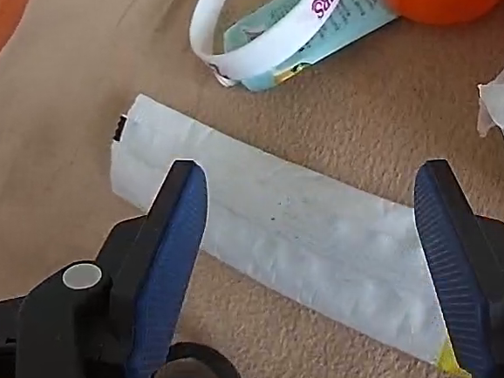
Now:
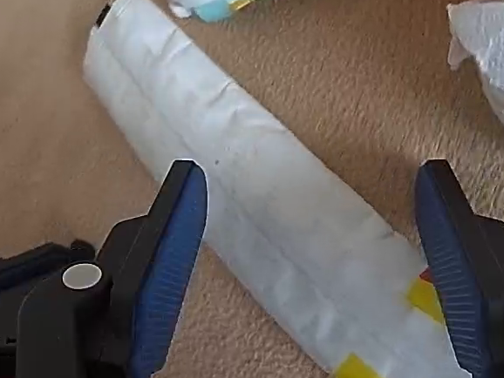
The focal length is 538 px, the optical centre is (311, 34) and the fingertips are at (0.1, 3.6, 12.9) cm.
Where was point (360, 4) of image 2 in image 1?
[395, 76]
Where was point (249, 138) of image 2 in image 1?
[298, 189]
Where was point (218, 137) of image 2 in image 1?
[268, 199]
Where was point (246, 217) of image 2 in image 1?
[295, 265]
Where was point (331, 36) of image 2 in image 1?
[369, 105]
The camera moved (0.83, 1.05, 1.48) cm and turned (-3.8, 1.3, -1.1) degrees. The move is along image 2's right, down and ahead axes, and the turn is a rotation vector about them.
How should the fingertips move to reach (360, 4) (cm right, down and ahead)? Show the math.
In image 1: (395, 76)
Lens distortion: small
Corrected for the turn = (395, 76) rotated by (3.8, -1.3, 1.1) degrees = (382, 42)
Parallax in y = 42 − 4 = 38 px
Pixels from centre = 42 − 34 = 8 px
Depth = (focal length × move down − pixels from centre × move ahead) / parallax = (538 × 1.05 − 8 × 1.48) / 38 = (564.9 − 11.84) / 38 = 553.06 / 38 = 14.6 cm
Right of the camera = (x − centre x) × depth / focal length = (360 − 311) × 14.6 / 538 = 1.3 cm
Down from the camera = (y − centre y) × depth / focal length = (4 − 34) × 14.6 / 538 = -0.8 cm
From the fingertips = (right, down, depth) − fingertips = (1.3, -0.8, 14.6) − (0.1, 3.6, 12.9) = (1.2, -4.4, 1.7) cm
Is that point where the fingertips would close? no
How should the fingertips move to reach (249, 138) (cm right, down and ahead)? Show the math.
In image 1: (298, 189)
Lens distortion: small
Corrected for the turn = (298, 189) rotated by (3.8, -1.3, 1.1) degrees = (284, 151)
Parallax in x = 284 − 249 = 35 px
Pixels from centre = 284 − 311 = -27 px
Depth = (focal length × move right − pixels from centre × move ahead) / parallax = (538 × 0.83 − (-27) × 1.48) / 35 = (446.54 − (-39.96)) / 35 = 486.5 / 35 = 13.9 cm
Right of the camera = (x − centre x) × depth / focal length = (249 − 311) × 13.9 / 538 = -1.6 cm
Down from the camera = (y − centre y) × depth / focal length = (138 − 34) × 13.9 / 538 = 2.7 cm
From the fingertips = (right, down, depth) − fingertips = (-1.6, 2.7, 13.9) − (0.1, 3.6, 12.9) = (-1.7, -0.9, 1.0) cm
Is that point where the fingertips would close? maybe
